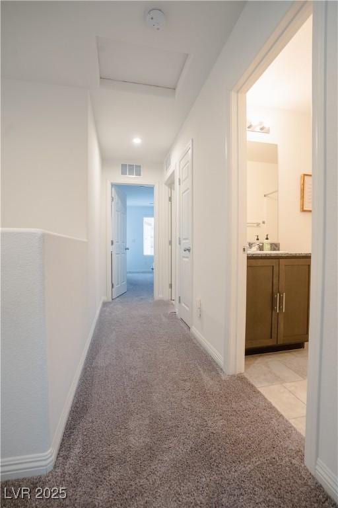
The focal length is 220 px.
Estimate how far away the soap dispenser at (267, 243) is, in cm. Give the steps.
Edge pixels: (266, 234), (267, 251)
Real span ~ 18.5 cm
Apparent span = sqrt((267 - 266)**2 + (251 - 234)**2) = 17 px
Distance = focal length * real span / apparent span = 220 * 18.5 / 17 = 239.4 cm
